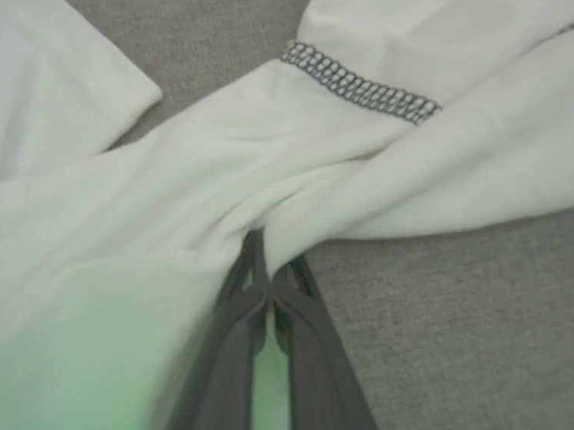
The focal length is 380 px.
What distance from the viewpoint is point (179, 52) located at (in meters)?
0.13

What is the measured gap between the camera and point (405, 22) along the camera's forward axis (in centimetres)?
13.9

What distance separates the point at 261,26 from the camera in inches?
5.37

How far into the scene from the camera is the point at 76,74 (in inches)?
5.01

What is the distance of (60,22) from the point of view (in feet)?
0.43

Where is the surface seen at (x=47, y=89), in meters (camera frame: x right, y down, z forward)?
(-0.084, -0.044, 0.125)

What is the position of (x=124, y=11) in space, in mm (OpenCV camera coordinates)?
(-61, -77, 135)

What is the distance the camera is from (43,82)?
12.5 cm

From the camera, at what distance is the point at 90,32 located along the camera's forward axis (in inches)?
5.16

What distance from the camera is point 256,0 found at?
0.14 meters

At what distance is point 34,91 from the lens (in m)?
0.12
